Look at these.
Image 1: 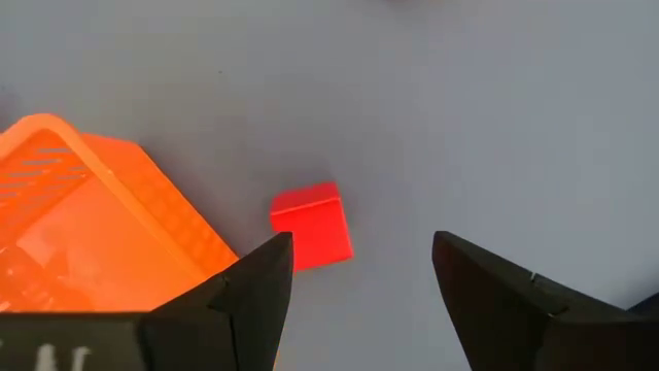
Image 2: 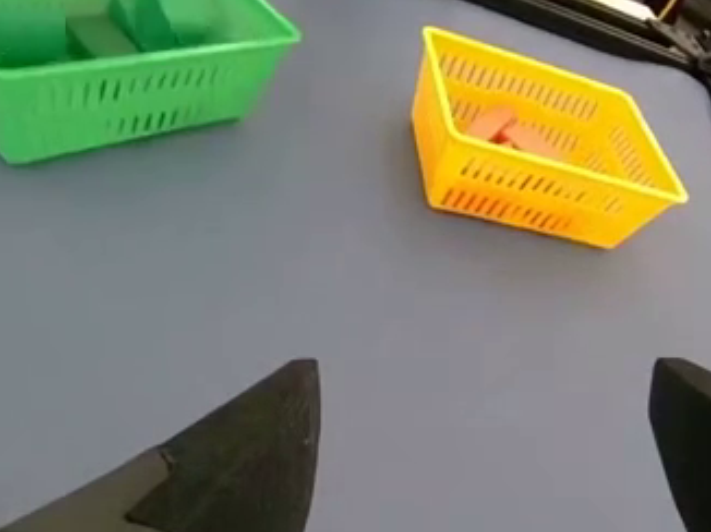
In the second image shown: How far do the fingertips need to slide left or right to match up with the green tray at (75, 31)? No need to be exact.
It's 18 centimetres left.
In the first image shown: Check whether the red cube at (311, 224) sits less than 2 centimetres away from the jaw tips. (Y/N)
N
